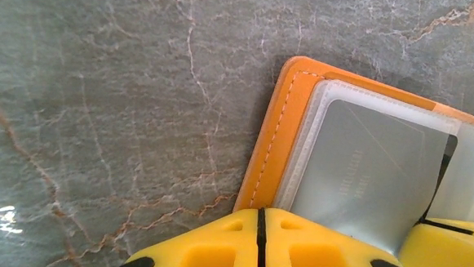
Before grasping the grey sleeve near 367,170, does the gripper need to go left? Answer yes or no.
no
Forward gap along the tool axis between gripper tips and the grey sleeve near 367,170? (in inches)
approx. 0.5 inches
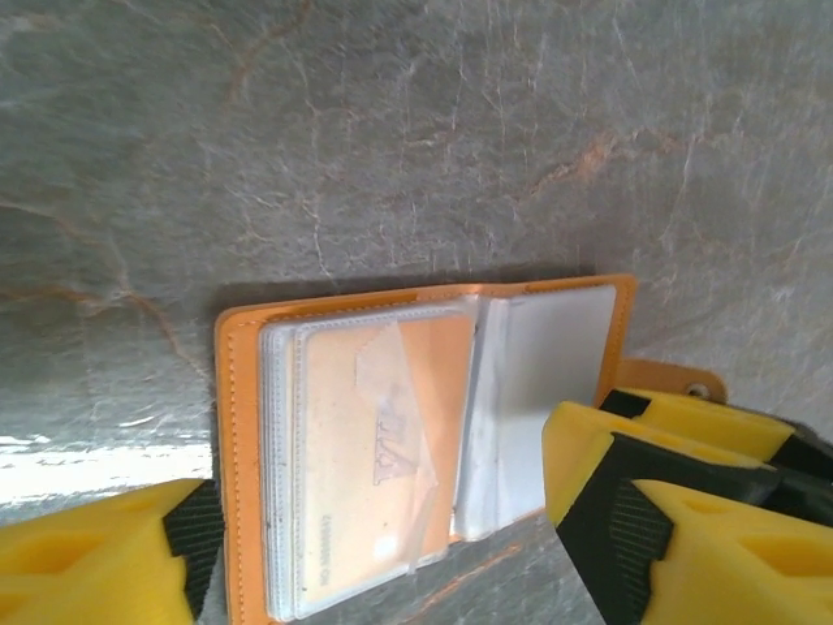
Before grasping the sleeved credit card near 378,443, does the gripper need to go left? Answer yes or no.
yes
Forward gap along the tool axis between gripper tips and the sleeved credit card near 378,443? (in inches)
approx. 2.0 inches
